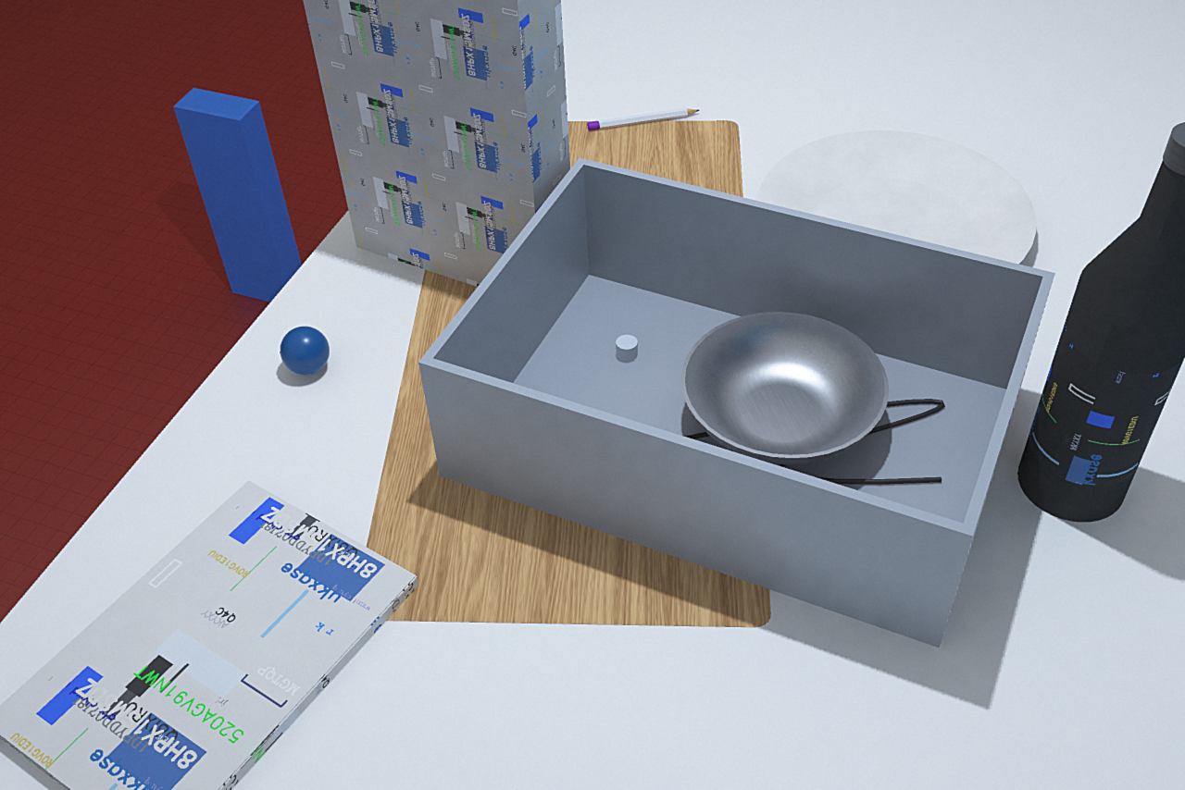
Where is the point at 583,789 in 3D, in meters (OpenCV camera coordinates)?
(-0.005, 0.242, 0.762)

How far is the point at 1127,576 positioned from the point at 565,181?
509 millimetres

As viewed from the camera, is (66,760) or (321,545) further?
(321,545)

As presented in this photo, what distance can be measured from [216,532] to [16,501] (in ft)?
4.669

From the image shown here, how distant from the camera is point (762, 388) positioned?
38.59 inches

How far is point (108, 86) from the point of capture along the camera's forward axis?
10.008 ft

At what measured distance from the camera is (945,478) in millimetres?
920

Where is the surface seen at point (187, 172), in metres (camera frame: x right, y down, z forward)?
(-0.906, -0.498, 2.786)

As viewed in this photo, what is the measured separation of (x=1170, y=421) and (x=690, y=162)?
1.635 feet

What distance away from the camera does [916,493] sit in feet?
2.988

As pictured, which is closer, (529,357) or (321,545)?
(321,545)

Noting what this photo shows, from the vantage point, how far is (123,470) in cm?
216.9

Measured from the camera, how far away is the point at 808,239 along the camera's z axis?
96.5 centimetres

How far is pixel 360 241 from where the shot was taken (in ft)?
3.704

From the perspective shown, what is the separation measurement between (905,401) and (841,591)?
8.14 inches

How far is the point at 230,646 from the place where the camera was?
2.723 feet
